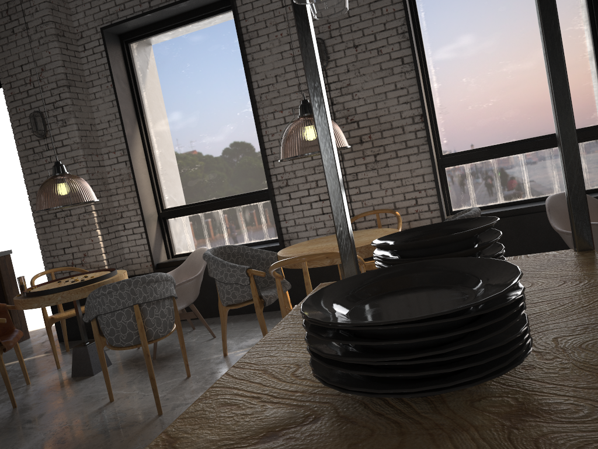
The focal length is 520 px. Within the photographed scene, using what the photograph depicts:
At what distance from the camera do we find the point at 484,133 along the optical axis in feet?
16.1

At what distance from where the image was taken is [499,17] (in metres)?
4.74

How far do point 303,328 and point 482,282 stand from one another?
0.43 m

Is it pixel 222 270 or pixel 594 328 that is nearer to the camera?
pixel 594 328

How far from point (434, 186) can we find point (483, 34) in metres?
1.47

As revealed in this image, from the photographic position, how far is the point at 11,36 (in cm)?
569

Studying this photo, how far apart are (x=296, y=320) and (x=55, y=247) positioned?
551cm

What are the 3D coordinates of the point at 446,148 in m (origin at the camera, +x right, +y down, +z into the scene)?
(1.43, -0.63, 5.03)

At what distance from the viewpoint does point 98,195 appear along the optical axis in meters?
5.77

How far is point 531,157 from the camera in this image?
4.81m

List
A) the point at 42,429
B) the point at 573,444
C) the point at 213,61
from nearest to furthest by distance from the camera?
the point at 573,444, the point at 42,429, the point at 213,61

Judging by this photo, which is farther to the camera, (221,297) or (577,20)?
(577,20)

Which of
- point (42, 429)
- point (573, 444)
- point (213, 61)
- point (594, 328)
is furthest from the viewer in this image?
point (213, 61)

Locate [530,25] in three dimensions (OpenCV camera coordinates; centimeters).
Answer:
(209, -170, 467)

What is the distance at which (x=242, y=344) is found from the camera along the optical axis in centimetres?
453

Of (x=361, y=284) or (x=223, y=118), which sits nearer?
(x=361, y=284)

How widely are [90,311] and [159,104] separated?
3.09 m

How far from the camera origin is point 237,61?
559cm

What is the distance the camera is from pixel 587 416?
540 mm

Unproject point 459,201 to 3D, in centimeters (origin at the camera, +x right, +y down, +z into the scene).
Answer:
(157, -12, 506)

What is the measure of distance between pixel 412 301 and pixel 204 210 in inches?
209

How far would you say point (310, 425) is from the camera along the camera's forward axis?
2.10 feet

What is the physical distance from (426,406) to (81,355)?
4523mm
